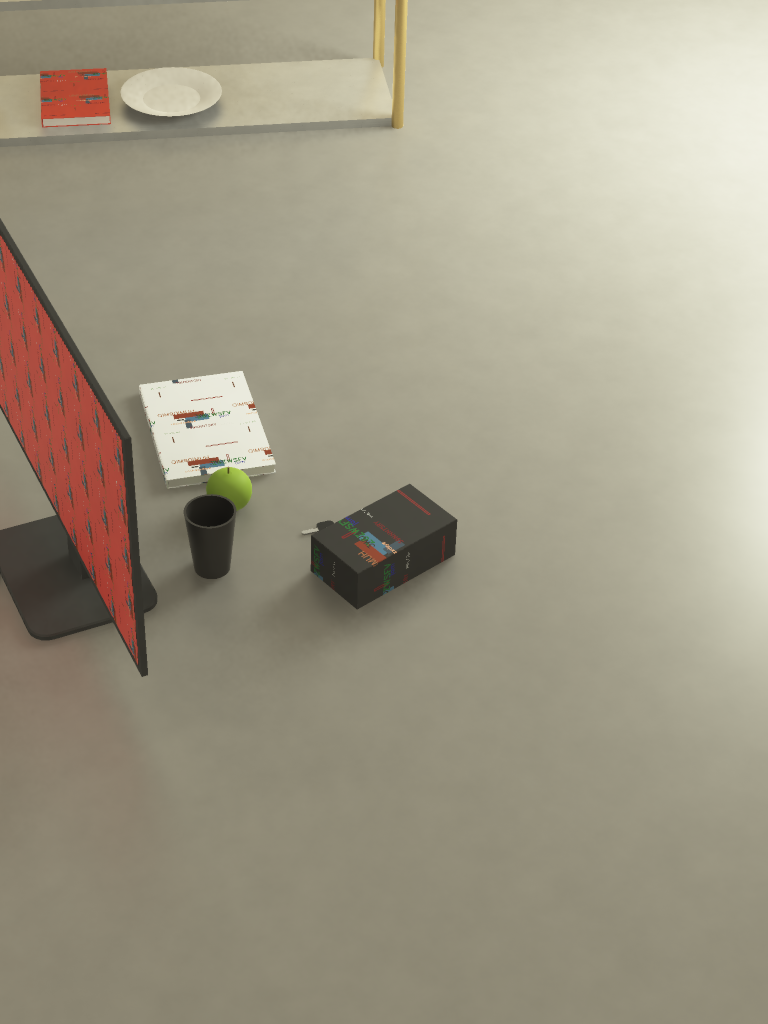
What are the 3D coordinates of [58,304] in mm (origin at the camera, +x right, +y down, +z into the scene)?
(-497, -317, 3039)

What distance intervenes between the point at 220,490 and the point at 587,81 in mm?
1373

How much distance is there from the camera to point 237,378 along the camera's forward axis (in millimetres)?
2881

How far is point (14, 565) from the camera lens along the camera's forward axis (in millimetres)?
2570

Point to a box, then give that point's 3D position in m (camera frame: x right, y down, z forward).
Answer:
(383, 545), at (-0.001, 0.043, 2.539)

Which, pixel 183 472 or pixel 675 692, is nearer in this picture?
pixel 675 692

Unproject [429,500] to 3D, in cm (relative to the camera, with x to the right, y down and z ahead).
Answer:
(6.0, -1.5, 260.9)

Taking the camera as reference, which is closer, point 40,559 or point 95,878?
point 95,878

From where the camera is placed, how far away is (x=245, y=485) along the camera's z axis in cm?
265.0

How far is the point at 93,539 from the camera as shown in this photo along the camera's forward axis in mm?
2375

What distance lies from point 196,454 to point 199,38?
49.63 inches

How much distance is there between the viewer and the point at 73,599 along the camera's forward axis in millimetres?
2524

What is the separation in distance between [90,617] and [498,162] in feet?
4.218

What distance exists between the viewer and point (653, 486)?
8.998 ft

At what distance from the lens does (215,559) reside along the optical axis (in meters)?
2.549

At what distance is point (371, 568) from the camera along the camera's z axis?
2511 millimetres

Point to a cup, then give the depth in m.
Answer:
(210, 534), 2.514 m

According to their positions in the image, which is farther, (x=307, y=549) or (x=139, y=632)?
(x=307, y=549)

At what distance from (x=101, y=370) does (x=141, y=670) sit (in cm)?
72.1
